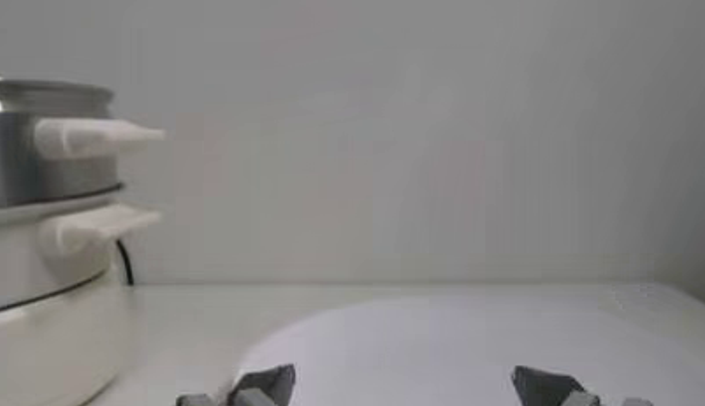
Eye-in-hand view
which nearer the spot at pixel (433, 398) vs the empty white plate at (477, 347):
spot at pixel (433, 398)
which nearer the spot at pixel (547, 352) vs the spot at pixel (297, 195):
spot at pixel (547, 352)
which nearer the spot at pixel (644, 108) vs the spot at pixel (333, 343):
spot at pixel (333, 343)
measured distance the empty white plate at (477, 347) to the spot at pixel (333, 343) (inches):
4.9
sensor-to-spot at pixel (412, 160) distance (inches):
27.3
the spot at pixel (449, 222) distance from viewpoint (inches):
27.7
